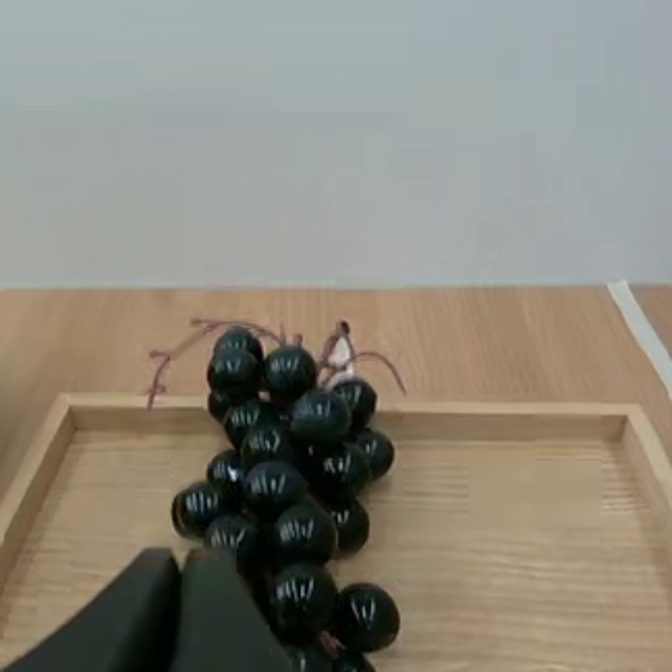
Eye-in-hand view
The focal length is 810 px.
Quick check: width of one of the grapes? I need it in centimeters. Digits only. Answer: 2
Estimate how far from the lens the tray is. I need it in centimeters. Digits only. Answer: 30
